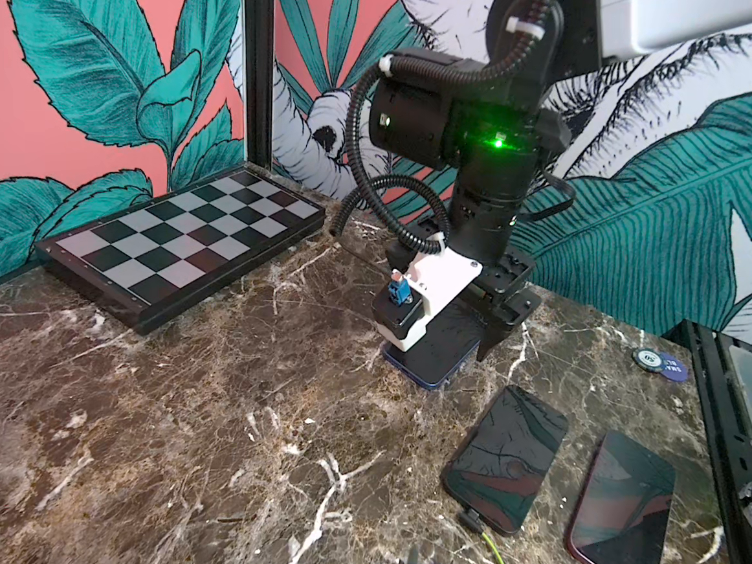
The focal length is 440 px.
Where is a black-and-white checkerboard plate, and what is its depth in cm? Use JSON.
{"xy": [156, 256], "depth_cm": 44.8}
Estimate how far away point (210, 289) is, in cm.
46.1
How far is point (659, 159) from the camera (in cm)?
55.1
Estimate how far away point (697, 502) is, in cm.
42.0
